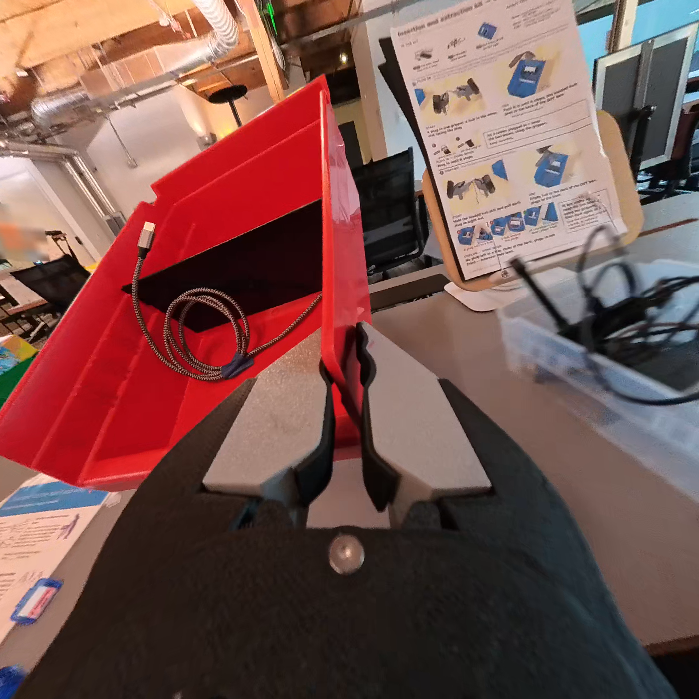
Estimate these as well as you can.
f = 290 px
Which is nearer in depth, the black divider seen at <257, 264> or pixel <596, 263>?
black divider seen at <257, 264>
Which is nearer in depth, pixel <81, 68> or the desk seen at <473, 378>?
desk seen at <473, 378>
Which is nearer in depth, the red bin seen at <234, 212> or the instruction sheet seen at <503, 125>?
red bin
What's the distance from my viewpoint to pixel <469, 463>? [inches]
2.7
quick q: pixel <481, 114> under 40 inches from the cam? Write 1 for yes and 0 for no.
1
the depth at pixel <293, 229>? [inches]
8.4
